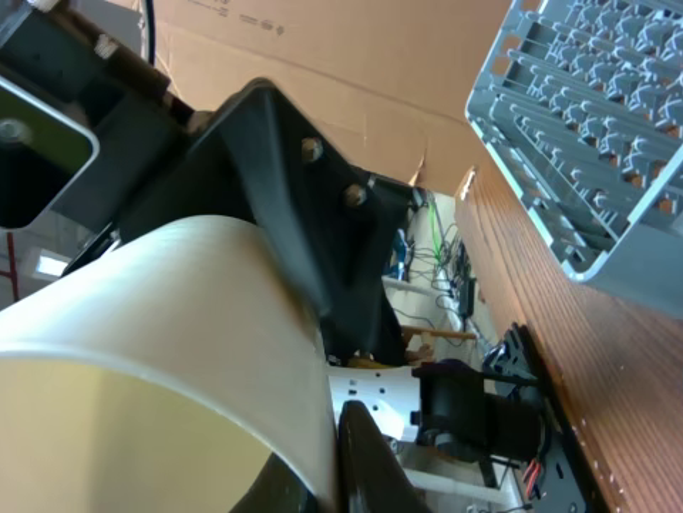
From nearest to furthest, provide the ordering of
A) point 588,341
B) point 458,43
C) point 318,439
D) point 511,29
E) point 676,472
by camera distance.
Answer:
point 318,439
point 676,472
point 588,341
point 511,29
point 458,43

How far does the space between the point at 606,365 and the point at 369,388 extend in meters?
0.24

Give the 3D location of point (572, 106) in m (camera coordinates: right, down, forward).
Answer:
(0.296, -0.193, 0.595)

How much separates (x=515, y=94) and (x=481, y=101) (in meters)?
0.06

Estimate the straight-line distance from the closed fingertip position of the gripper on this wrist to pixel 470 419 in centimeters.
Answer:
39.5

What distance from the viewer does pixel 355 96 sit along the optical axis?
85.7cm

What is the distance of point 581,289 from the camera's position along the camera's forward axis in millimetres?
524

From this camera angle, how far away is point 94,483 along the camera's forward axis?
10.4 centimetres

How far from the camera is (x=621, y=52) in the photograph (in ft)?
1.76

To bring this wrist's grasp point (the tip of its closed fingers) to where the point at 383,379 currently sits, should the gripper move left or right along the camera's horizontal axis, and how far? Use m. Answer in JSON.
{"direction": "right", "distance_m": 0.044}

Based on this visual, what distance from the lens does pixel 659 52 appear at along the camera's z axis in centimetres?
49.3

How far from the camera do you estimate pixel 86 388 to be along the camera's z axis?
10.4 cm

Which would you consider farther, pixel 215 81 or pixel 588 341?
pixel 215 81

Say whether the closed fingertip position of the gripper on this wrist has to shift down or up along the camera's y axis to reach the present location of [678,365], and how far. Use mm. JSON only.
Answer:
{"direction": "down", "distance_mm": 56}

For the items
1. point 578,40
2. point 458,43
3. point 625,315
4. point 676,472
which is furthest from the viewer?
point 458,43

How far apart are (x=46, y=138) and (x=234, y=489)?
0.352ft

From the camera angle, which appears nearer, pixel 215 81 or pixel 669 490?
pixel 669 490

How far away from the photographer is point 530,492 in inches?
19.31

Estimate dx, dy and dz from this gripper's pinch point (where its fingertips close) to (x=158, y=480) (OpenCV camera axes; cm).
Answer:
(-4.0, 1.7, 1.0)

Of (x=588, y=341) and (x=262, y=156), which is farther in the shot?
(x=588, y=341)

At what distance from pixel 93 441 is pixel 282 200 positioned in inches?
2.80

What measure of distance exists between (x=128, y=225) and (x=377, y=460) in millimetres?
115

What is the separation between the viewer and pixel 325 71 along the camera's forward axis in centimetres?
83.6

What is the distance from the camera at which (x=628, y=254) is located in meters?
0.36

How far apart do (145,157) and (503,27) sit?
0.73 m

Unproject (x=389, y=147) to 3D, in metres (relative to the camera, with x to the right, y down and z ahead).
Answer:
(0.092, -0.212, 0.903)

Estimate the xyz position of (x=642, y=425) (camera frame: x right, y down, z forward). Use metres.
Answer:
(0.260, 0.146, 0.403)
